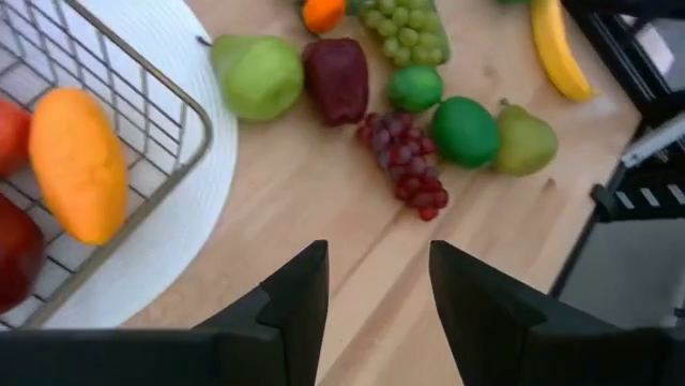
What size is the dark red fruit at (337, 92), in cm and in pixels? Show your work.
True size ≈ 7.6 cm
Endpoints: (333, 39), (340, 124)
Apparent size = √((340 - 333)² + (124 - 39)²) = 85 px
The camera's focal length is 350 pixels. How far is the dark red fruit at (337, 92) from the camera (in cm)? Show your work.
Distance from the camera = focal length · true size / apparent size = 350 · 7.6 / 85 = 31.3 cm
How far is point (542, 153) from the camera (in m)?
0.385
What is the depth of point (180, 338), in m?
0.035
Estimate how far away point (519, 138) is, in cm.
38.2
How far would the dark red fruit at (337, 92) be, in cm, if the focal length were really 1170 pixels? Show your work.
Distance from the camera = focal length · true size / apparent size = 1170 · 7.6 / 85 = 104.6 cm
